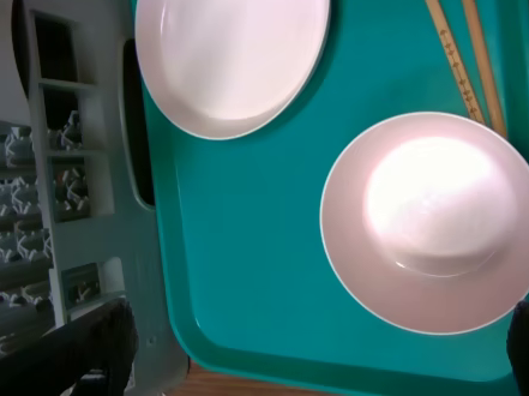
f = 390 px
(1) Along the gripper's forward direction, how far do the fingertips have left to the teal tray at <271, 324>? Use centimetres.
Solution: 16.6 cm
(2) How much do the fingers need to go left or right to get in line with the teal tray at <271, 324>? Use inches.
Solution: left 1.6 in
